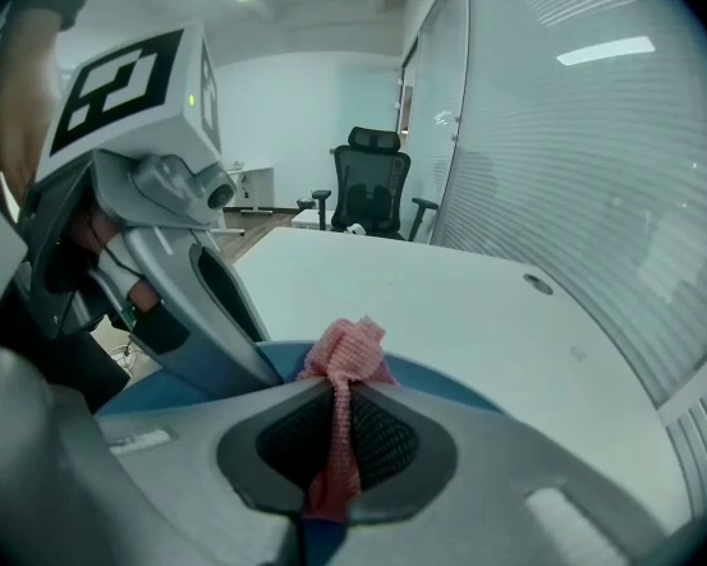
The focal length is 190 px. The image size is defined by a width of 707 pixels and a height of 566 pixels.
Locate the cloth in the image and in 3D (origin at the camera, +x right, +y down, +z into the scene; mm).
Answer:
(344, 357), at (-5, 42, 105)

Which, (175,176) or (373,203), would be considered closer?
(175,176)

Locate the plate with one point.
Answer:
(458, 387)

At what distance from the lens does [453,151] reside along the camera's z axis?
2.631 feet

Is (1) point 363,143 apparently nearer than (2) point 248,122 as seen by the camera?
Yes

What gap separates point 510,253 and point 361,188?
1058mm

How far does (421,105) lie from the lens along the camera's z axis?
126.7cm

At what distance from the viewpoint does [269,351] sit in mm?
104

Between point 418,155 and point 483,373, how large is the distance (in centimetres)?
176.9

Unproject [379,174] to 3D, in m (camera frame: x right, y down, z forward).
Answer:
(0.185, -0.760, 1.234)

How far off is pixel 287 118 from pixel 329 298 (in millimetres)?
3302

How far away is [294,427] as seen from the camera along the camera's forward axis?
0.211 ft

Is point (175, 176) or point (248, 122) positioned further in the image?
point (248, 122)

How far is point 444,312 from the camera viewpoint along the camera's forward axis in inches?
7.91

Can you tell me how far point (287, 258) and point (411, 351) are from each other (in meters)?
0.196

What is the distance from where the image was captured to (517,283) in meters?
0.280

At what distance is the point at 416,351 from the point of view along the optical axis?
0.156 metres

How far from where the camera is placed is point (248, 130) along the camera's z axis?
2.261 meters

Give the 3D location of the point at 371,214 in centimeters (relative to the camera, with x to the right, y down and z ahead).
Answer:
(13.2, -49.7, 133.4)
